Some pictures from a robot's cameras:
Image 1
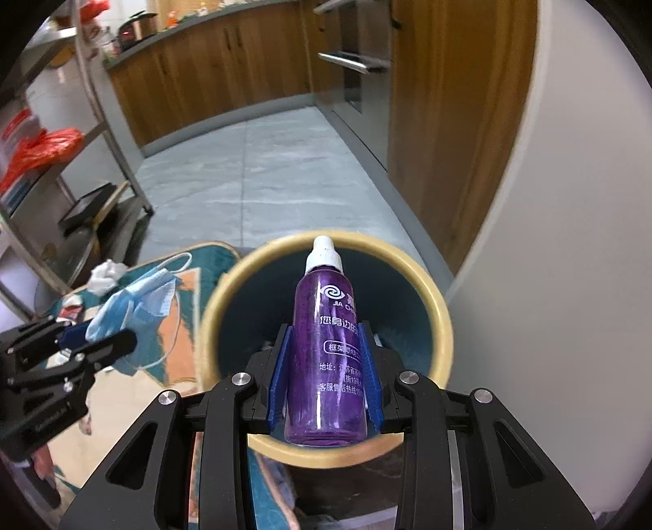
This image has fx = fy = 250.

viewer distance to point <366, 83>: 556 mm
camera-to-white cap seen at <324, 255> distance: 144 mm
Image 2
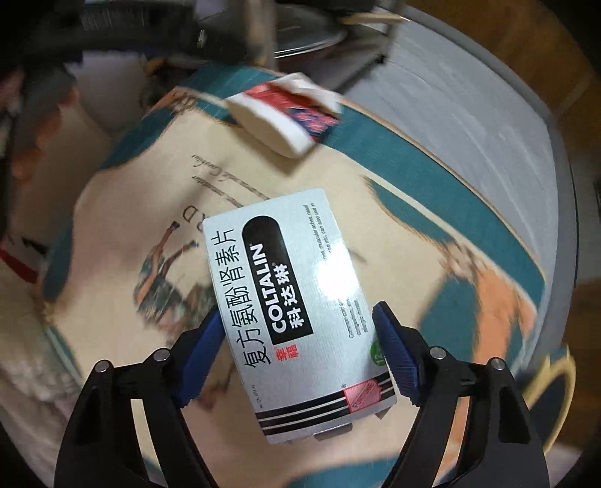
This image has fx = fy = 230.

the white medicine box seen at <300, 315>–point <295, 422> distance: 56 mm
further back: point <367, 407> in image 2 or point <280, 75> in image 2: Point <280, 75> in image 2
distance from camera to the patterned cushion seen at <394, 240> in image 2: 166 mm
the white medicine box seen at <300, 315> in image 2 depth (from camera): 105 mm
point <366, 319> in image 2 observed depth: 105 mm
